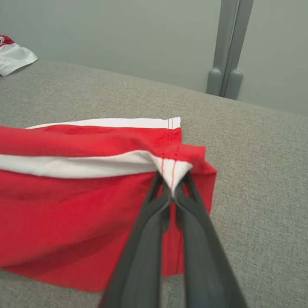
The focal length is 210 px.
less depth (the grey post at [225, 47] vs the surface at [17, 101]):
surface at [17, 101]
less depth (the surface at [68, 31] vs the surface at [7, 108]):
surface at [7, 108]
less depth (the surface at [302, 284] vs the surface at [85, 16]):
surface at [302, 284]
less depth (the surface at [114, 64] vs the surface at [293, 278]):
surface at [293, 278]
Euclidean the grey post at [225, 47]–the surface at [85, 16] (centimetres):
42.1
